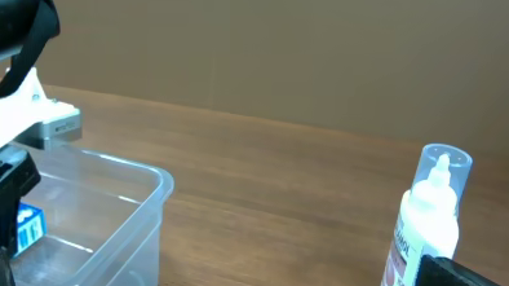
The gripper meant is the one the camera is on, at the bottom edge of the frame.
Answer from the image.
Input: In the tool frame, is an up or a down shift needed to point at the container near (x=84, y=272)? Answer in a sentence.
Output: You'd move down.
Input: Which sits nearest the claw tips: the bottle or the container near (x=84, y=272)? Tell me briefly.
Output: the container
